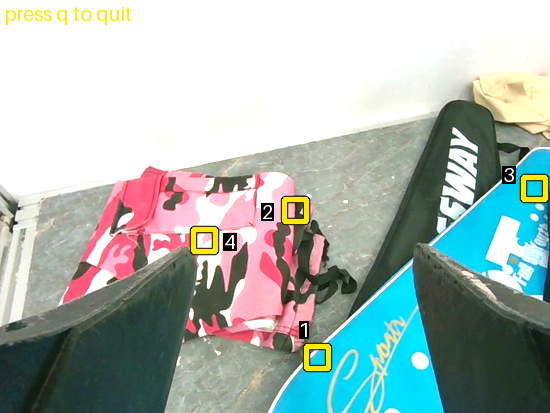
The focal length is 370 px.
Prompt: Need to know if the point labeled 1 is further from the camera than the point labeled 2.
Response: Nope.

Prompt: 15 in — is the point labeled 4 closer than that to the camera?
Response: Nope.

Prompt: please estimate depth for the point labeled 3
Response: 20.5 in.

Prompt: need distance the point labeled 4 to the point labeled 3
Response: 19.2 in.

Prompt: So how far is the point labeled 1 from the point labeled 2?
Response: 8.6 in.

